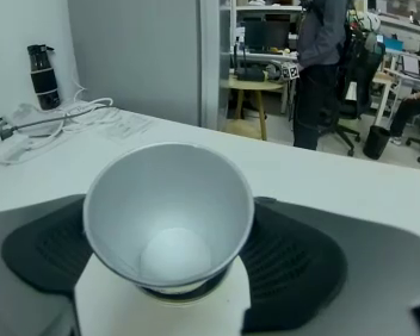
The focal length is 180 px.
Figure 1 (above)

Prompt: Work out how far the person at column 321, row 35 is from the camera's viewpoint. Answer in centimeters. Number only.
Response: 72.8

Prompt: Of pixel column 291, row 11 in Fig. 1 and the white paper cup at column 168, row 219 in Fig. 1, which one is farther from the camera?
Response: pixel column 291, row 11 in Fig. 1

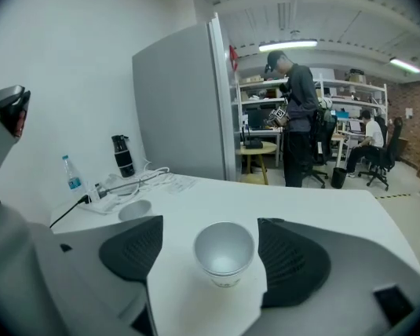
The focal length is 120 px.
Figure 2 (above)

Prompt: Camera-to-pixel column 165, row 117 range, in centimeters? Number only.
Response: 58.1

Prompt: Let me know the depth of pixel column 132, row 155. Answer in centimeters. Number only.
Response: 70.7

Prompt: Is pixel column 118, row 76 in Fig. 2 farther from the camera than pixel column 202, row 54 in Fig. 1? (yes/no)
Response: Yes.

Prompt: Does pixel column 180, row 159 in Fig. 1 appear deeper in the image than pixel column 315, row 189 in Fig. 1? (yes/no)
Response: No.

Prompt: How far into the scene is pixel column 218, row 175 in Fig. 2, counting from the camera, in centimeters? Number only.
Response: 60.3

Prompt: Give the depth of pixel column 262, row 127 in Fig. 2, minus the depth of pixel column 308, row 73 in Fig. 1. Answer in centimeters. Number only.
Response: 168.0

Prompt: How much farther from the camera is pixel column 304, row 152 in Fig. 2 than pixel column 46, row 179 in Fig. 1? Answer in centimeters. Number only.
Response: 63.6

